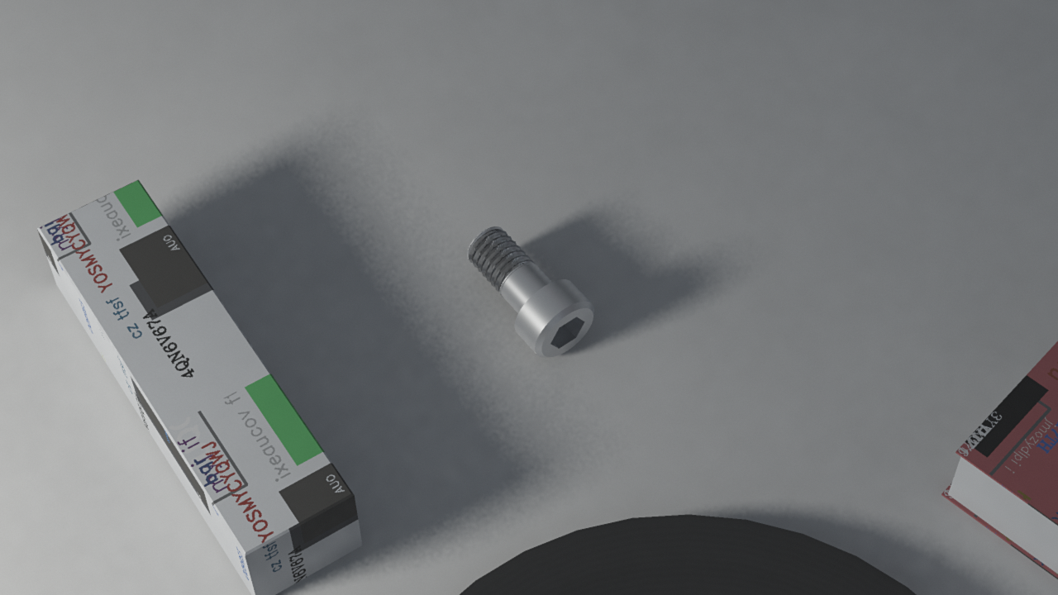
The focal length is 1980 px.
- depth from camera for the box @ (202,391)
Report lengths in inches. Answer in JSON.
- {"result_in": 30.3}
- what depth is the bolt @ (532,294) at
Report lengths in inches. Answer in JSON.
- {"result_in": 32.1}
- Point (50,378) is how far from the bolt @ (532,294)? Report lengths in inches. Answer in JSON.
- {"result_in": 8.0}
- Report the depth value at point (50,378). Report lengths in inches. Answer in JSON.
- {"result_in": 32.4}
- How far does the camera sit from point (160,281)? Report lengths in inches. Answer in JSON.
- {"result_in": 31.5}
